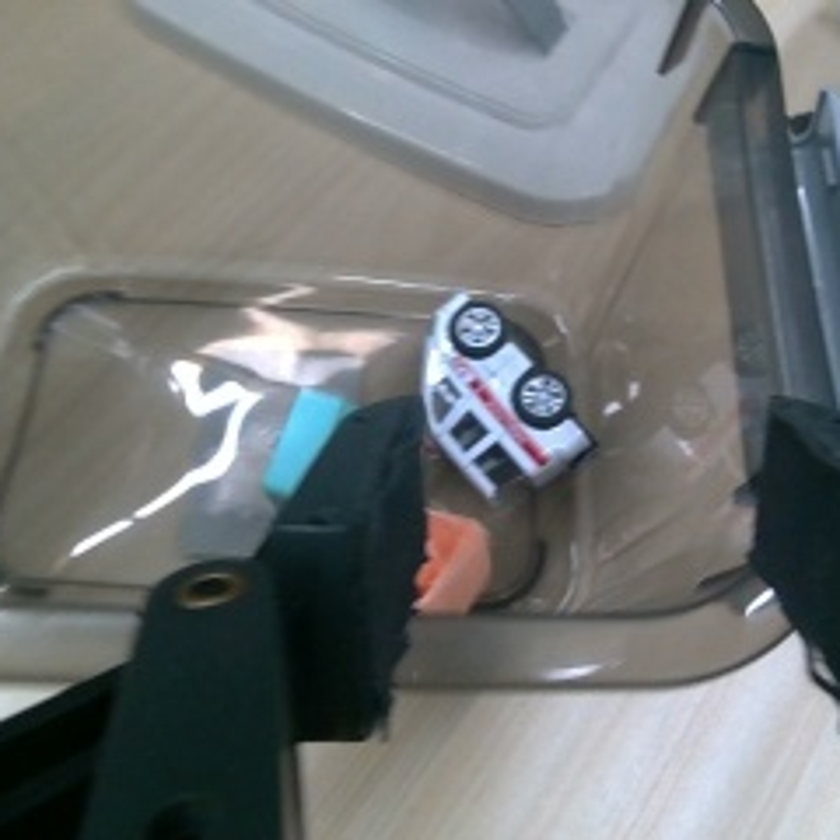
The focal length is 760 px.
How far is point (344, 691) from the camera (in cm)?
7.7
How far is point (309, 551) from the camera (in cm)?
7.4
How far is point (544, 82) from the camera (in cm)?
31.4
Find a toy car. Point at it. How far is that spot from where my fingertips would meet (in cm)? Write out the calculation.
Where the fingertips would meet: at (592, 471), depth ≈ 11.4 cm
Toy car: at (505, 397), depth ≈ 21.9 cm
Forward = object depth - fingertip depth = 21.9 - 11.4 = 10.5 cm
Right of the fingertips ≈ -1.6 cm
Down from the fingertips ≈ -1.4 cm
Straight-line distance = sqrt(forward^2 + right^2 + down^2) = sqrt(10.5^2 + (-1.6)^2 + (-1.4)^2) = 10.7 cm
